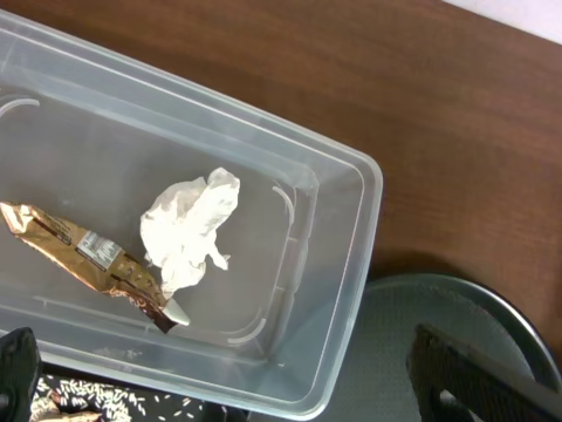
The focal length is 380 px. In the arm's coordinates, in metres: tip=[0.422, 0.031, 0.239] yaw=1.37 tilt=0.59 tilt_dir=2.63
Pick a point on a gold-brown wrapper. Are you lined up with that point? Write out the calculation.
Gold-brown wrapper: pixel (83, 252)
Going straight down, the gripper lands at: (170, 281)
Error right in the picture ~ -0.068 m
Error up in the picture ~ 0.022 m
Picture right, in the arm's axes = (cos(yaw), sin(yaw)) = (cos(1.37), sin(1.37)) = (0.199, 0.980)
Picture up, in the arm's axes = (-sin(yaw), cos(yaw)) = (-0.980, 0.199)
Move = error right * picture right + error up * picture up = -0.068 * (0.199, 0.980) + 0.022 * (-0.980, 0.199) = (-0.035, -0.062) m
Target = tip + move = (0.422, 0.031) + (-0.035, -0.062) = (0.387, -0.031) m
Distance to move = sqrt((-0.035)**2 + (-0.062)**2) = 0.071 m
Lined up (within 0.02 m)? 0.071 >= 0.02, so no
